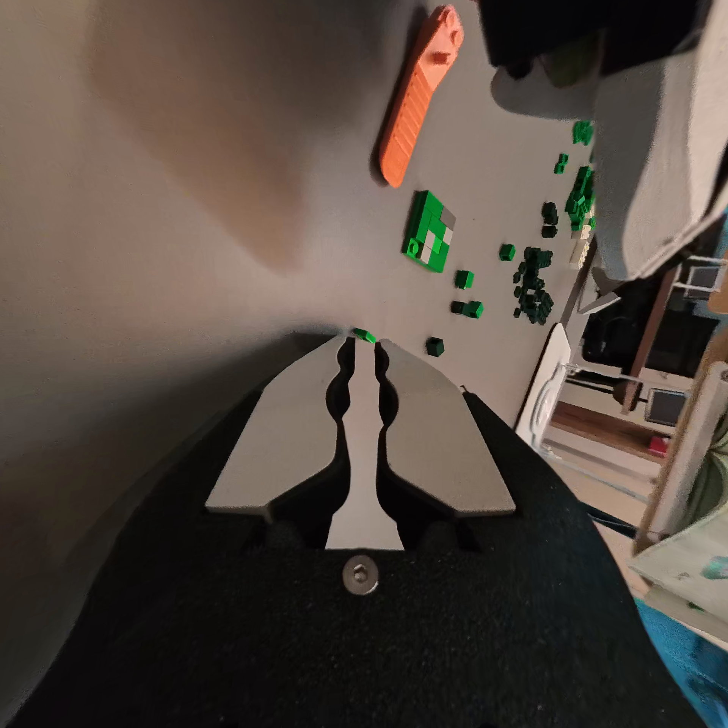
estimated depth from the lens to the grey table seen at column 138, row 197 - 0.081 m
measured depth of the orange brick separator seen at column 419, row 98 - 0.134 m
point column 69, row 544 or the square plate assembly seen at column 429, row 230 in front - point column 69, row 544
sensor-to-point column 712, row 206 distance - 0.076 m
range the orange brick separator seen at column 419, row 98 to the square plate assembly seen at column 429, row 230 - 0.055 m
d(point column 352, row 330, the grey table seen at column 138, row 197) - 0.091 m
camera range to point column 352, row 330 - 0.149 m
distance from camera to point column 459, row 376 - 0.248 m
